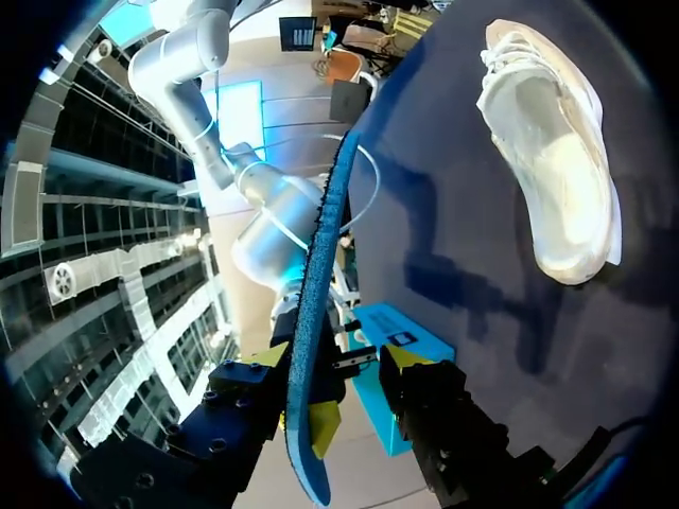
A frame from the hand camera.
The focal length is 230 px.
Depth reading at the point at x=456, y=240? Tell me briefly.
Maybe 35.5 centimetres.
Which is the more faraway one, the point at x=381, y=286 or the point at x=358, y=248? Tell me briefly.
The point at x=358, y=248 is further away.
Need depth of the point at x=242, y=216 from the camera. Tell me briefly.
The camera is 212.6 centimetres from the point at x=242, y=216.
Quick one: depth of the point at x=376, y=381? Tell me briefly.
The depth is 71.1 centimetres.
How far into the scene is the point at x=518, y=348, counting from the camera? Tell me briefly.
22.3 centimetres, roughly.
Estimate the camera's range to the point at x=488, y=109. Tell me briefly.
I'd estimate 9.4 centimetres.
Next, the distance between the point at x=242, y=216 and the point at x=376, y=381. Tell me briefly.
Roughly 200.0 centimetres in a straight line.
